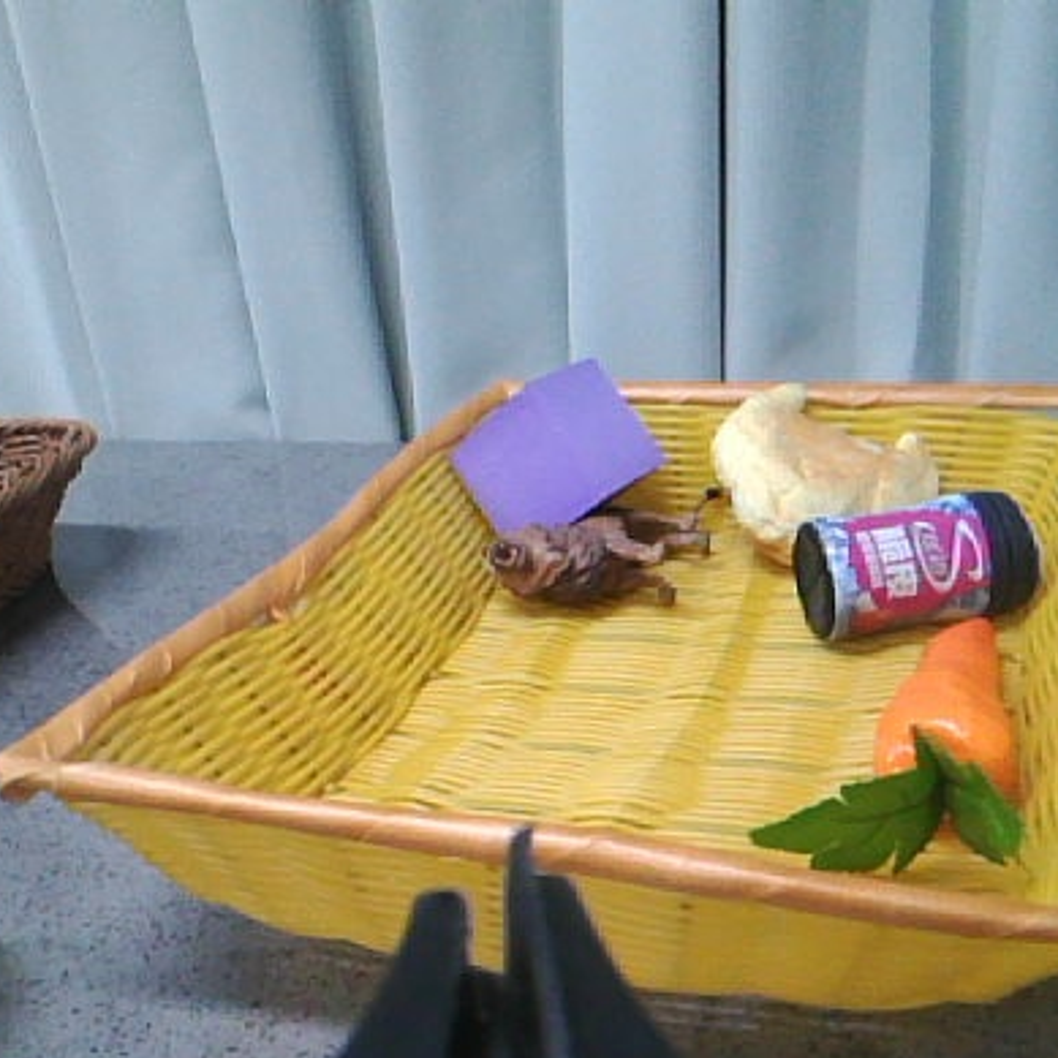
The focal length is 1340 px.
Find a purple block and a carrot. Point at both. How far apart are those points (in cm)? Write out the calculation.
Purple block: pixel (564, 447), depth ≈ 57.8 cm
Carrot: pixel (950, 700), depth ≈ 39.5 cm
Gap in the image plane ≈ 14.1 cm
Depth gap = 57.8 - 39.5 = 18.3 cm
Total distance = √(gap in the image plane² + depth gap²) = √(14.1² + 18.3²) = 23.1 cm
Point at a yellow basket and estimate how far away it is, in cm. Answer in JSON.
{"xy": [333, 749], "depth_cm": 46.2}
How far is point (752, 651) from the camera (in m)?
0.528
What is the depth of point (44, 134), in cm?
78.3
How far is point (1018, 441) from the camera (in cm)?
59.2
